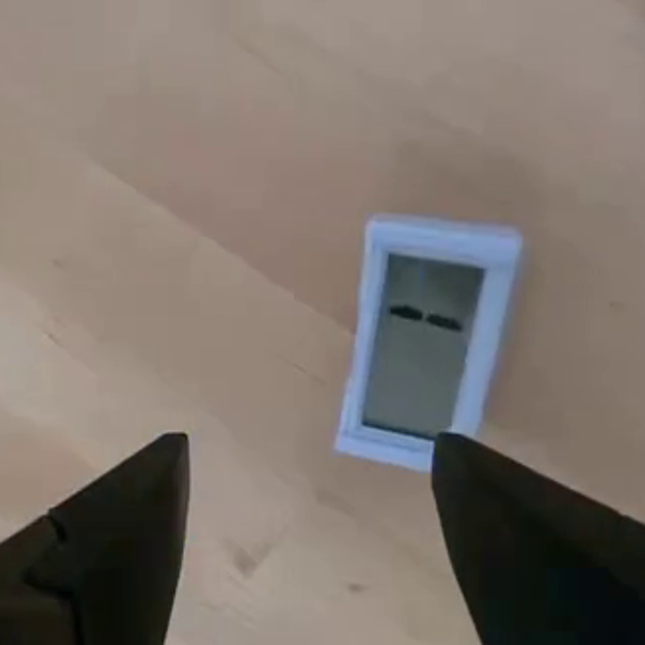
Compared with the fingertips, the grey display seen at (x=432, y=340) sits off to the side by 3.2cm to the right.
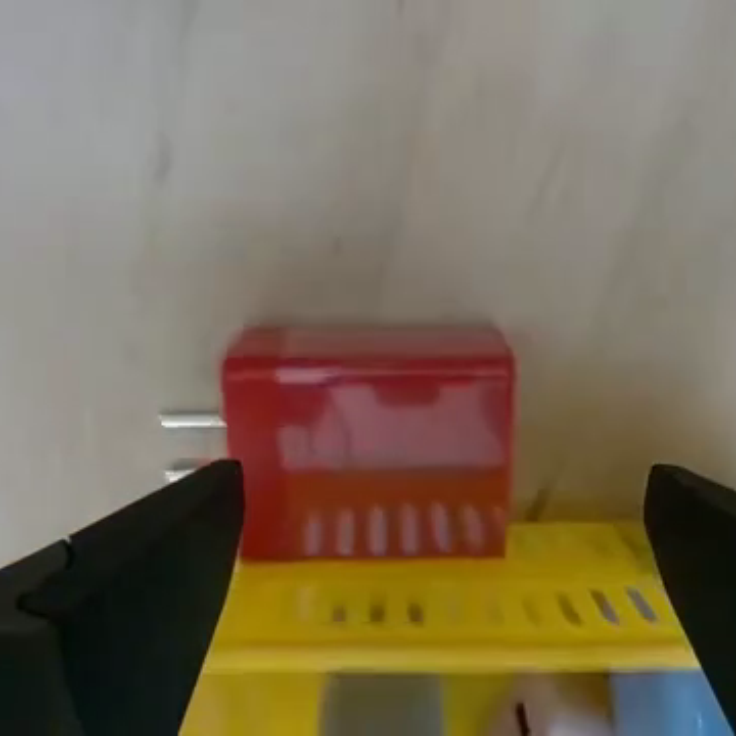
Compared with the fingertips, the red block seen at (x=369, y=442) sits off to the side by 1.2cm to the left.
